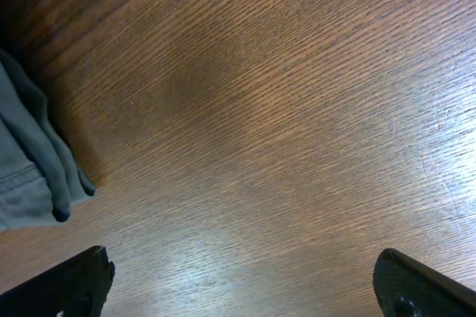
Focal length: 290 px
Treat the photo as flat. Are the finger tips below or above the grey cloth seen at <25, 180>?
The finger tips appear below the grey cloth seen at <25, 180> in the photo.
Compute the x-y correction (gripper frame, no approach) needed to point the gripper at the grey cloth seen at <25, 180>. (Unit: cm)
Move the gripper 15.3 cm left and 2.6 cm down.
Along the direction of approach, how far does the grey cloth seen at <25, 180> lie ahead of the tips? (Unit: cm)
Approx. 10.1 cm.
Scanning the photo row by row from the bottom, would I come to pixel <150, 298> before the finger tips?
Yes.
